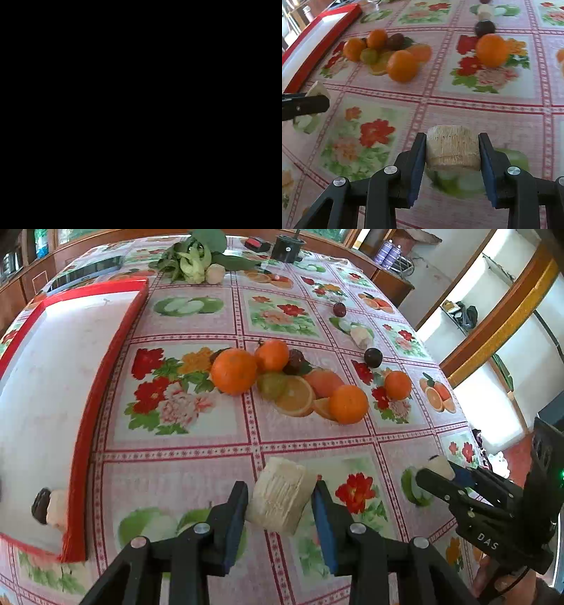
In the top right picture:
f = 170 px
<question>Based on this photo, what's the distance between pixel [527, 132] and the lone orange at [492, 50]? Report lengths in cm. No need to be exact. Digits only.</question>
<answer>9</answer>
<question>In terms of distance from the camera, by what margin does pixel [374, 81] exceed the lone orange at [492, 50]? Report lengths in cm. No need to be exact. Digits only.</question>
<answer>6</answer>
<question>How far away from the viewer does pixel [496, 161] sit? Report lengths in cm. No need to be exact. Digits only.</question>
<answer>8</answer>
